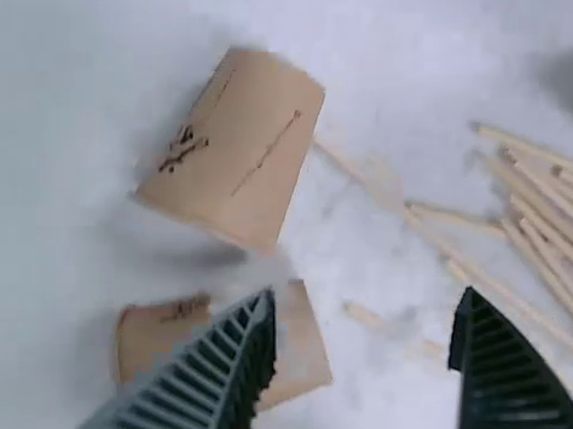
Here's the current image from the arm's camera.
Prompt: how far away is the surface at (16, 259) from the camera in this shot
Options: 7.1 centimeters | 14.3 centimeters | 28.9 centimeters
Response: 28.9 centimeters

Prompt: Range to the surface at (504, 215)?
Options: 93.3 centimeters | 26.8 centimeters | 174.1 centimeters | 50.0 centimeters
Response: 26.8 centimeters

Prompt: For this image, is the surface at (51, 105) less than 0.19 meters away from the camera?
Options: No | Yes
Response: No

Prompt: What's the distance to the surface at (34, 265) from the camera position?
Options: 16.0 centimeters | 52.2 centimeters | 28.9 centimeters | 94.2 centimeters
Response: 28.9 centimeters

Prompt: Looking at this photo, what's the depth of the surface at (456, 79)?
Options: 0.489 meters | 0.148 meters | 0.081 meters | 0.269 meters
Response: 0.269 meters

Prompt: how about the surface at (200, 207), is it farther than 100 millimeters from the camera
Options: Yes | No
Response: Yes

